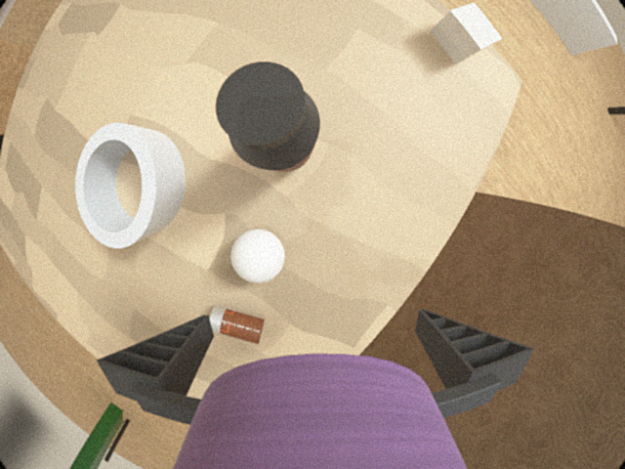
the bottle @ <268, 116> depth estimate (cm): 6.9
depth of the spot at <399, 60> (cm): 16.9
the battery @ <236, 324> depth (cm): 20.1
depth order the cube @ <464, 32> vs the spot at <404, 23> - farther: spot at <404, 23>
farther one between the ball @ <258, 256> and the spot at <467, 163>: spot at <467, 163>
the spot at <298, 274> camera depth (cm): 21.5
